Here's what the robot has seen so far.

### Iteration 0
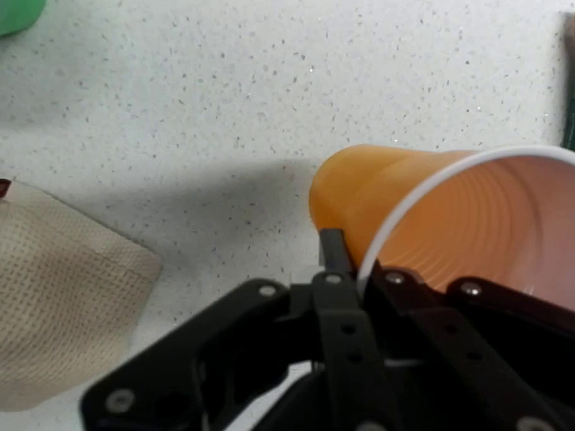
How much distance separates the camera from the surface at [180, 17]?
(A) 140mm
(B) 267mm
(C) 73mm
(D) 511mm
(B)
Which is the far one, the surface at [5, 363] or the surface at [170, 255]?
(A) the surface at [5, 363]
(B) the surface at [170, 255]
(B)
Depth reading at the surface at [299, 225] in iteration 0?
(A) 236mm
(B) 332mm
(B)
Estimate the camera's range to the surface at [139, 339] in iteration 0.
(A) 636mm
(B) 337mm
(B)

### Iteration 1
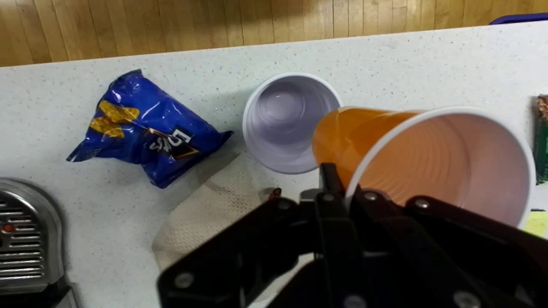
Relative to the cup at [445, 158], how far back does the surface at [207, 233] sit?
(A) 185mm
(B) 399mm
(A)
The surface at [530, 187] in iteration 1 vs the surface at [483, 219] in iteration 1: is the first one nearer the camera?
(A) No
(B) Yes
(A)
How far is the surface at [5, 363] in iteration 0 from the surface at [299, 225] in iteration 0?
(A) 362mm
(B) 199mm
(B)
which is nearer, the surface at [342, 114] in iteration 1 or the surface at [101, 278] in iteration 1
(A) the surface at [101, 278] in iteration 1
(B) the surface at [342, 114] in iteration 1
(B)
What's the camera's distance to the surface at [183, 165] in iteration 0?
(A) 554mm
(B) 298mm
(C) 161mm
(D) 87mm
(B)
